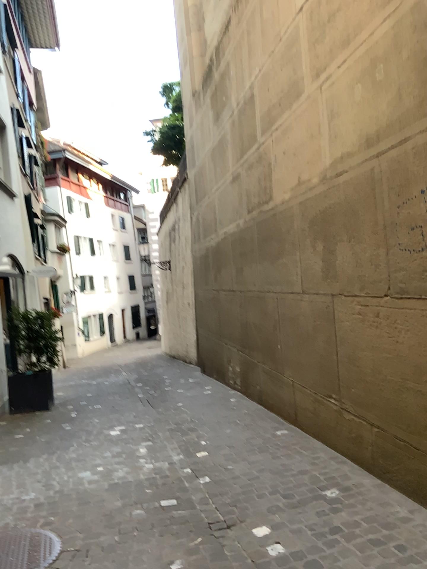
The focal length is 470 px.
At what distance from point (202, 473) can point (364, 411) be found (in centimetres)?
138

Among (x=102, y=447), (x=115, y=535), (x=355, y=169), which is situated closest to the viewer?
(x=115, y=535)

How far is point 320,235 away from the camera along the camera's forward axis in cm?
394

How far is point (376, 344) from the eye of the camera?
10.4ft

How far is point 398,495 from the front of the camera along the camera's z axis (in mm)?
2939

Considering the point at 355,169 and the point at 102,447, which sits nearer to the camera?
the point at 355,169

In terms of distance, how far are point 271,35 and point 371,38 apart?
205 centimetres

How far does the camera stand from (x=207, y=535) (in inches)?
109

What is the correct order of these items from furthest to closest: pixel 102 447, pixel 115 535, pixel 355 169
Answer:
1. pixel 102 447
2. pixel 355 169
3. pixel 115 535

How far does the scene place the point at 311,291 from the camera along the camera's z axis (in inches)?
165

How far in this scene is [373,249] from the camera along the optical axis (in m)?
3.12

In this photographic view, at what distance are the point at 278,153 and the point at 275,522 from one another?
3365 millimetres

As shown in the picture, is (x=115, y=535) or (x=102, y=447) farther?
(x=102, y=447)

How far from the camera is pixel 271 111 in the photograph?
4879 mm

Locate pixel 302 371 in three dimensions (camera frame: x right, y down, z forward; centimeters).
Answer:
(87, 90, 455)

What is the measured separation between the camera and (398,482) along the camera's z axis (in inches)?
119

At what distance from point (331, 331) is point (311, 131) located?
5.48ft

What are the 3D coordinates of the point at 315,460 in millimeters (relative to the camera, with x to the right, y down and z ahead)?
(822, 1447, 3760)

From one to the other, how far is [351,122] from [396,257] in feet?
3.42

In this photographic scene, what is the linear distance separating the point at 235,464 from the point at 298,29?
3.72m

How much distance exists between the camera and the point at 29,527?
311cm

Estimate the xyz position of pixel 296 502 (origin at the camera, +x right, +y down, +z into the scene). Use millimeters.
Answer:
(536, 1444, 3045)

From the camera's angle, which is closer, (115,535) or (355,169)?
(115,535)
